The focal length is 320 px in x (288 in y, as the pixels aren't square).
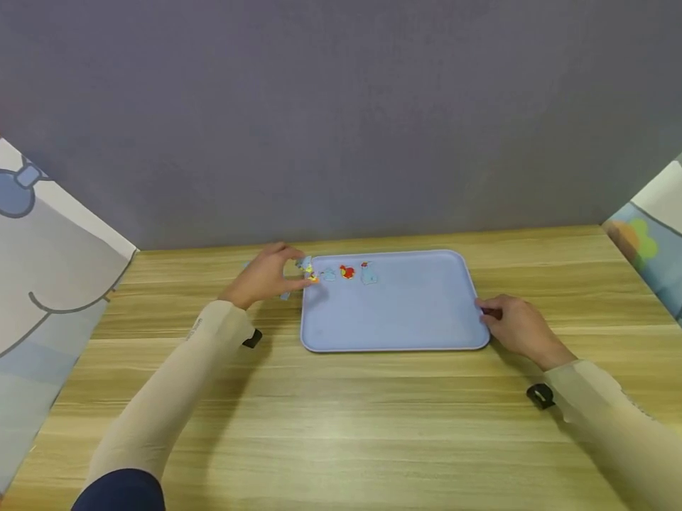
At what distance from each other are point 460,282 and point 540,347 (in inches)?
7.57

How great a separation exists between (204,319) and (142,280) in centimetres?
34.6

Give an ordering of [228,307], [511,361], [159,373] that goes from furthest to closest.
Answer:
1. [511,361]
2. [228,307]
3. [159,373]

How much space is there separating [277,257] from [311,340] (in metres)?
0.169

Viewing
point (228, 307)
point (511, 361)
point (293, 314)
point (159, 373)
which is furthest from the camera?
point (293, 314)

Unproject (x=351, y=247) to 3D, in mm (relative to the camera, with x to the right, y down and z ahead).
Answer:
(21, -20, 711)

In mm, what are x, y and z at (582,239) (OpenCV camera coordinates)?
(457, -34, 639)

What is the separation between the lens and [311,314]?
0.579 meters

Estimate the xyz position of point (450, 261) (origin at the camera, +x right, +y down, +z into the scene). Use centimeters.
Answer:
(20.7, 1.3, 62.8)

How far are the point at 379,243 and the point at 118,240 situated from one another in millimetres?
565

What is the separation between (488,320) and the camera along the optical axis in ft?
1.688

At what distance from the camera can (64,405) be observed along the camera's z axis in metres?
0.495

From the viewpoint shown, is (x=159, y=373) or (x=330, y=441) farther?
(x=330, y=441)

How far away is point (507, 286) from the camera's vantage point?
0.569 meters

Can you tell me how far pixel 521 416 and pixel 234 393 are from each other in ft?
1.366

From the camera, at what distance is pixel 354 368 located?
50.6 cm

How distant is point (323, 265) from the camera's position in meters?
0.649

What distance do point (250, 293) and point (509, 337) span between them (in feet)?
1.189

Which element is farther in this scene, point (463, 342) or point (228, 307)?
point (463, 342)

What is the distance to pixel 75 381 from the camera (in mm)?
524

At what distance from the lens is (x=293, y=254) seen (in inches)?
21.19

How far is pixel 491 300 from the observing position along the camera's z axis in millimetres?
520

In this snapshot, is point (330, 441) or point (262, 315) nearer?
point (330, 441)
